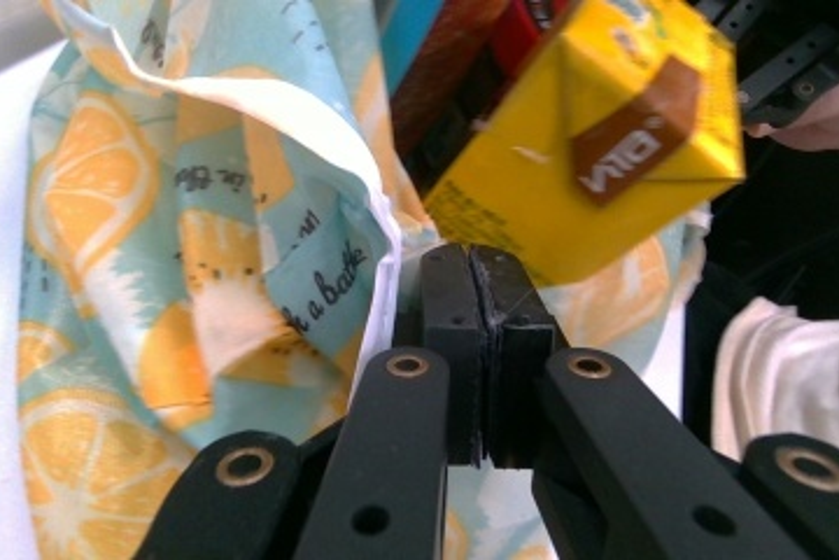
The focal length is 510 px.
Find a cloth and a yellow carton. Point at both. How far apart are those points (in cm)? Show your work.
Cloth: pixel (812, 379), depth ≈ 25.9 cm
Yellow carton: pixel (604, 148), depth ≈ 9.4 cm
Difference in the image plane ≈ 18.7 cm
Depth difference = 25.9 - 9.4 = 16.5 cm
Straight-line distance = √(difference in the image plane² + depth difference²) = √(18.7² + 16.5²) = 24.9 cm
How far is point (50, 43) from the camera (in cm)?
15.5
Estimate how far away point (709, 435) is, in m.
0.256
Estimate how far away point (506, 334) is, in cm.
7.7
